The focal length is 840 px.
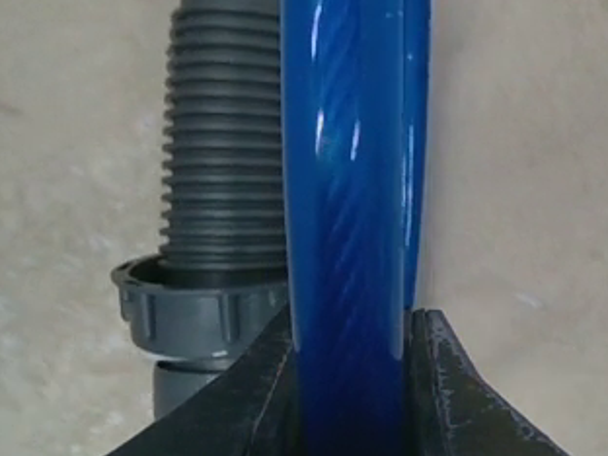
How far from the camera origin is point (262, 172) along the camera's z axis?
0.253 m

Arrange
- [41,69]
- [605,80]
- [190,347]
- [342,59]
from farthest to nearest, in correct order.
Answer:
[41,69]
[605,80]
[190,347]
[342,59]

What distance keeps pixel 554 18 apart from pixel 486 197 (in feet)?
0.216

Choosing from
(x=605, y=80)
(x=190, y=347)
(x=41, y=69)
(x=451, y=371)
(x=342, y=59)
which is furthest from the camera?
(x=41, y=69)

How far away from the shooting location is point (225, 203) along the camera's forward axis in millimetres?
250

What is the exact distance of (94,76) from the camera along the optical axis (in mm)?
304

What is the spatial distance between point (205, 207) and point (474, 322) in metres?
0.100

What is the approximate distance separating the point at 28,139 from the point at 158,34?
0.194 ft

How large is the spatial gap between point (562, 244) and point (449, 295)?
4.2 centimetres

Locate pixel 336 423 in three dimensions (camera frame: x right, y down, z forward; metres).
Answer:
(0.004, 0.022, 0.098)

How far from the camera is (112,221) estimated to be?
30.4cm

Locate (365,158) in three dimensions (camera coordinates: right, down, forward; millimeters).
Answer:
(6, -7, 85)

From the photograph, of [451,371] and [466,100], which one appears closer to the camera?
[451,371]

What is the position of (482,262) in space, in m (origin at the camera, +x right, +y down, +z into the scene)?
(0.061, 0.012, 0.282)

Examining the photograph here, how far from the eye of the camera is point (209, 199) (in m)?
0.250

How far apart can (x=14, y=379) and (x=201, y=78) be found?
0.133 meters

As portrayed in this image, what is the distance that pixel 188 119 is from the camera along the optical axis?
25.1 centimetres

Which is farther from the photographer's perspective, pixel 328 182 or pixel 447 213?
pixel 447 213

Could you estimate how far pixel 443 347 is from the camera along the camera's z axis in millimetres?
114

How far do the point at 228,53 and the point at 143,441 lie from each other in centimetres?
17.9

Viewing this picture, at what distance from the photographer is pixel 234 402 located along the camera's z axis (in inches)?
3.81

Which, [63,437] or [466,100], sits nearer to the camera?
[466,100]

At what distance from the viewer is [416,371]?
0.105m
